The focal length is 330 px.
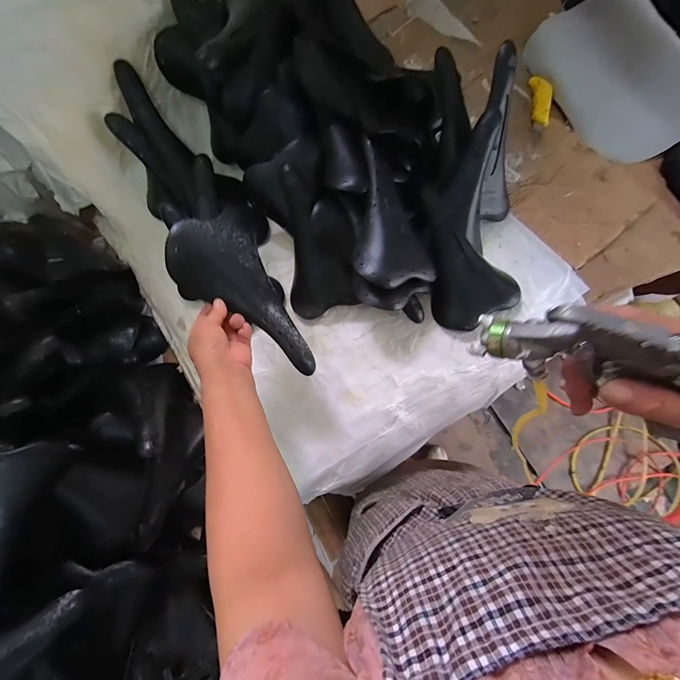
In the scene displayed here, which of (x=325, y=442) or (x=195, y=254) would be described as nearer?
(x=195, y=254)

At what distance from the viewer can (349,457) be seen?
1.875ft

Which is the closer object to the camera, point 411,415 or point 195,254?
point 195,254

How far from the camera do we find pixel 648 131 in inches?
24.88

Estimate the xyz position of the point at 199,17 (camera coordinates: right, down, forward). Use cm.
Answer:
(-23.6, -54.0, 55.8)

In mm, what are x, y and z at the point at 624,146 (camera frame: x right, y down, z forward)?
(582, -396, 681)

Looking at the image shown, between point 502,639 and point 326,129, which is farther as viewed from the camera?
point 326,129

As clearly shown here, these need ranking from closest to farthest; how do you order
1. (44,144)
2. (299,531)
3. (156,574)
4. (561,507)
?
(561,507) < (299,531) < (156,574) < (44,144)

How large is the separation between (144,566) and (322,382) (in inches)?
15.47

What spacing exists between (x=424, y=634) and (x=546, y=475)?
1.265m

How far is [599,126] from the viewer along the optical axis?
0.718 m

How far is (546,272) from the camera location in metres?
0.596

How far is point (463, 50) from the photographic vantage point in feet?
2.359

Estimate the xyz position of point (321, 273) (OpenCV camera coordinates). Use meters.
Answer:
(-0.032, -0.114, 0.574)

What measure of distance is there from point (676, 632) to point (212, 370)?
1.278 feet

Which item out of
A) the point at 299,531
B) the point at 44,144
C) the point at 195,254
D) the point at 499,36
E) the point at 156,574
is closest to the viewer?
the point at 299,531

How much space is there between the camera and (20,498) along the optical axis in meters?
0.470

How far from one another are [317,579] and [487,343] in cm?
24.1

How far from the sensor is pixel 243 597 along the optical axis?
0.253 meters

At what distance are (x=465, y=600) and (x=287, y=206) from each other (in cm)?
55.4

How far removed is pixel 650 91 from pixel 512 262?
40.1 cm

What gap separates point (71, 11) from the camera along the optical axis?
0.509m

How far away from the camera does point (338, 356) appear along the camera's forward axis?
60.4 cm
